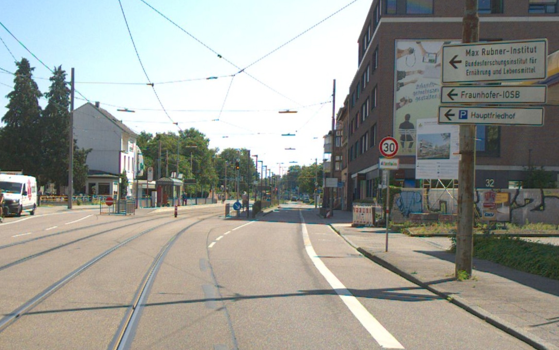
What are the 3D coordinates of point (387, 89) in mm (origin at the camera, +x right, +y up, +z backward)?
(8157, 6168, -63866)

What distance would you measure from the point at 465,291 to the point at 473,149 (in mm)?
50436

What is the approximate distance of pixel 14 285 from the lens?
1358 centimetres

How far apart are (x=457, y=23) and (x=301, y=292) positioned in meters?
52.8

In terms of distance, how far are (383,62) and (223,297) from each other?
174 ft

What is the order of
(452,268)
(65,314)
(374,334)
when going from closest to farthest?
(374,334), (65,314), (452,268)

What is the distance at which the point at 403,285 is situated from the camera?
52.0ft

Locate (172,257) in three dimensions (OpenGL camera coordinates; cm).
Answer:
(-266, -196, -2075)

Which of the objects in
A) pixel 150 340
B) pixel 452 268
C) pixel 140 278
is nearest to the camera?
pixel 150 340

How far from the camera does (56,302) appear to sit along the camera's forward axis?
458 inches

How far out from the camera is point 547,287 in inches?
584

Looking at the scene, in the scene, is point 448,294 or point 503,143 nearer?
point 448,294

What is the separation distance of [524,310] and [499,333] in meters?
2.02

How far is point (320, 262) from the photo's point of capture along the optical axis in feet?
69.0

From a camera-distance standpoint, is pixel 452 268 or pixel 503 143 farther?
pixel 503 143

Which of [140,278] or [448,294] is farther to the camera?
[140,278]

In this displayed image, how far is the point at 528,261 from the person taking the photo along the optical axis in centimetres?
1891

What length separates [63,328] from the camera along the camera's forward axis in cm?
933

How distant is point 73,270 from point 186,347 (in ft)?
29.2

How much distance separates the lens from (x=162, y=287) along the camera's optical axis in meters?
14.0

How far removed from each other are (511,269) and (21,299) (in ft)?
36.9

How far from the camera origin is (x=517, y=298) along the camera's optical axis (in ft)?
43.6

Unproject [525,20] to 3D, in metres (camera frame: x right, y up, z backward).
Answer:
(18.21, 10.92, -62.91)
